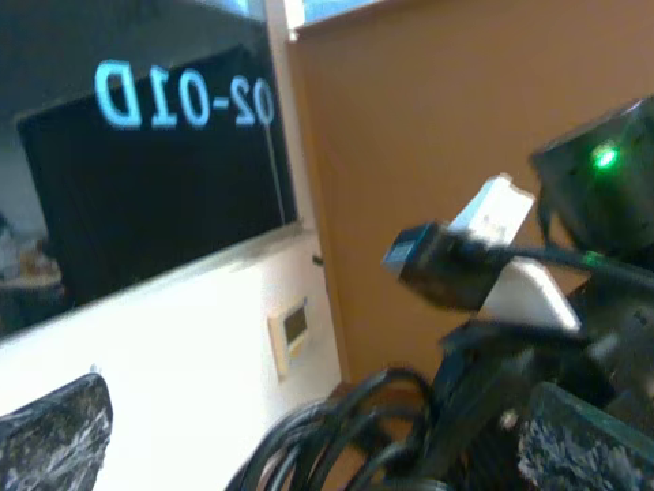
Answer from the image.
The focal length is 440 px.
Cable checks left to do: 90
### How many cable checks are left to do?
90 cable checks

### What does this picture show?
A tilted, blurry indoor view shows a white wall with a dark glass window bearing reversed lettering, an orange-brown panel beside it, and black equipment with looped cables in front.

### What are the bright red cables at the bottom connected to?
The cables are black, not red.

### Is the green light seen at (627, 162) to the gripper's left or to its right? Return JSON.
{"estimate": "right"}

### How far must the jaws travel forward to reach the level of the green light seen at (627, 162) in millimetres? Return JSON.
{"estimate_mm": 127}

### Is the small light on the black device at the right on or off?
It is on.

